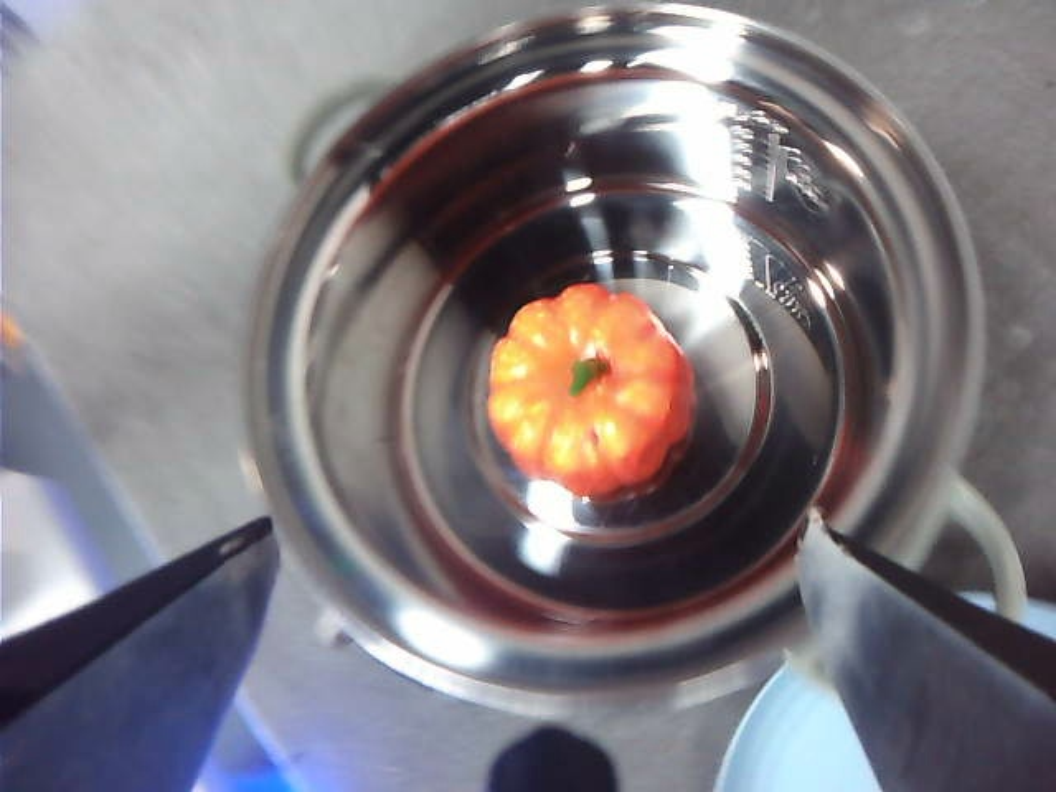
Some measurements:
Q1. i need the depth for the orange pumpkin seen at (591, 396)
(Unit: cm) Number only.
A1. 25.9

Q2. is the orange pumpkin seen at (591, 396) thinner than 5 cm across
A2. No

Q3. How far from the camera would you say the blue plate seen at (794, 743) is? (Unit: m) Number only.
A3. 0.307

